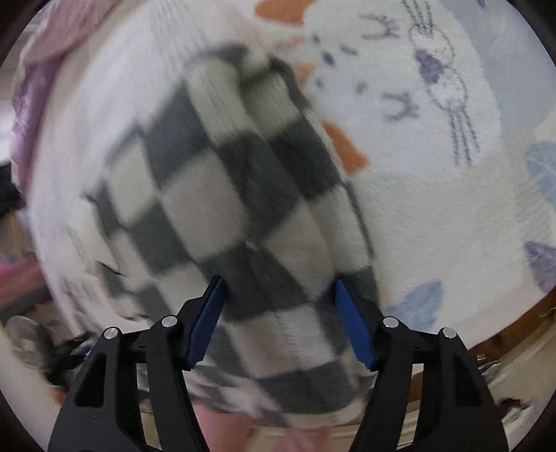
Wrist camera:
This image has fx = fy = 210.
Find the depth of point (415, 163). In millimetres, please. 118 mm.
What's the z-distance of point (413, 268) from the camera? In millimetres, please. 135 mm.
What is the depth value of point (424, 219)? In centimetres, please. 12 cm.
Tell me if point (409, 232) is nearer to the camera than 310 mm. Yes.
